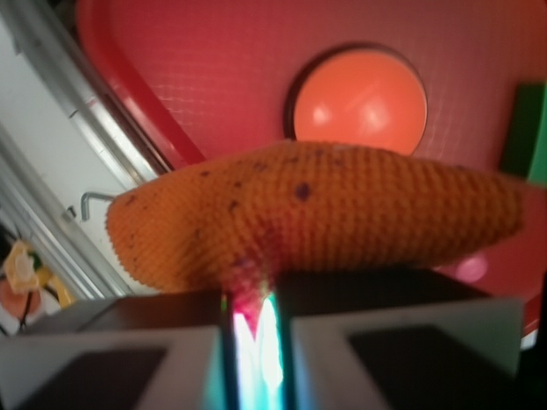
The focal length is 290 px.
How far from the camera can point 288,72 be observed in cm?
19.4

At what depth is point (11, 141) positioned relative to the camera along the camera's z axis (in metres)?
0.228

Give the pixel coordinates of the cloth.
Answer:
(322, 215)

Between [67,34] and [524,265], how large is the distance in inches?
15.41

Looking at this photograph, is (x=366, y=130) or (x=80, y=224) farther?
(x=80, y=224)

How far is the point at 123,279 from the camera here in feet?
0.809

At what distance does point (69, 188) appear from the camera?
23.6 centimetres

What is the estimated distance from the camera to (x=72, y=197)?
0.781 feet

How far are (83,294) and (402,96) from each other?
0.284m

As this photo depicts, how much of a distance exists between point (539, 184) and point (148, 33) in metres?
0.282

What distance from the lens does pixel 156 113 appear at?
0.202 m

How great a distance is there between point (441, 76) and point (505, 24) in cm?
5.4

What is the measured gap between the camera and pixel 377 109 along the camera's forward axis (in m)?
0.178

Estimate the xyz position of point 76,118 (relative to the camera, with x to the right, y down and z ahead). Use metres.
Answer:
(-0.140, -0.062, 0.193)

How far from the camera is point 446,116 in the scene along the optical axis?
0.193 m

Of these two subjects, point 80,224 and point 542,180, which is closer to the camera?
point 542,180

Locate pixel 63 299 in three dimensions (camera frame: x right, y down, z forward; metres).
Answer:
(-0.192, 0.087, 0.245)
